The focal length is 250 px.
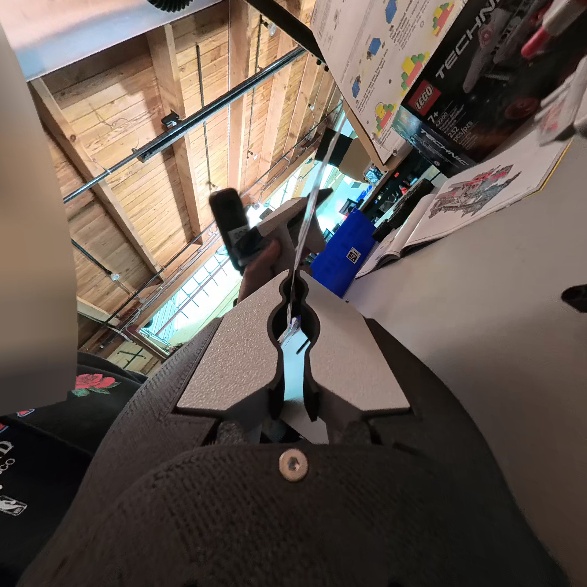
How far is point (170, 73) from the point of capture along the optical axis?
2.59 m

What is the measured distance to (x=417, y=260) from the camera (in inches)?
12.03

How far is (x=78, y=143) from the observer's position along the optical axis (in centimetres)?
222.6

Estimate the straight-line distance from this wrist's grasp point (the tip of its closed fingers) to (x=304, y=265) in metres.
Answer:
0.17

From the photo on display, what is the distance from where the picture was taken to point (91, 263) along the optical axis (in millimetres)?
3663

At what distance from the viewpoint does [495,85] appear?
0.953 ft

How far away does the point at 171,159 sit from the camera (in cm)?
369.1

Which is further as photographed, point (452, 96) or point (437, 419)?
point (452, 96)

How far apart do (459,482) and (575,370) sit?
3.23 inches

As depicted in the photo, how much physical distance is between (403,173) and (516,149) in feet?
6.25

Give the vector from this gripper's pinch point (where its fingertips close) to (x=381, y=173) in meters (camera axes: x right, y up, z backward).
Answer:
(0.810, 1.088, -2.109)

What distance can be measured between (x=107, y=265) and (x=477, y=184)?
4894mm

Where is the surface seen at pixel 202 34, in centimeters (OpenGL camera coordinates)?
(-105.7, 301.8, -287.2)

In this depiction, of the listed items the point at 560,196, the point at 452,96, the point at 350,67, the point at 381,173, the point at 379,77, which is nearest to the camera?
the point at 560,196

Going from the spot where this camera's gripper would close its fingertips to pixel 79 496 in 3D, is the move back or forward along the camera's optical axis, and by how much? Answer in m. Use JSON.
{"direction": "back", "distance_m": 0.104}

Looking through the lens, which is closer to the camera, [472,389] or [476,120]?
[472,389]

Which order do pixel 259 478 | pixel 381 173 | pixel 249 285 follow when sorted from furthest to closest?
pixel 381 173 → pixel 249 285 → pixel 259 478

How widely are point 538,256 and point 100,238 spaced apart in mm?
4510

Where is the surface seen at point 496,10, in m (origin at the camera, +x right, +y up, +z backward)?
(0.210, 0.294, -0.256)

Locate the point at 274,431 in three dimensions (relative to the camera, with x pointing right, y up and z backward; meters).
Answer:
(-0.025, -0.184, -0.328)

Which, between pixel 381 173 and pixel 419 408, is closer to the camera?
pixel 419 408

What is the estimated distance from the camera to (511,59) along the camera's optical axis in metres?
0.27

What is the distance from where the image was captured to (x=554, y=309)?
0.11 meters

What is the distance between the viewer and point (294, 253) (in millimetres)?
258

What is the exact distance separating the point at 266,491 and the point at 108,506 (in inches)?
1.19

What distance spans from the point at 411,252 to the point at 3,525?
0.43m

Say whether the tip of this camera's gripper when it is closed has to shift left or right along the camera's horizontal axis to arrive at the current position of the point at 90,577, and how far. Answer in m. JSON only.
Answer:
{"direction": "left", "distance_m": 0.030}
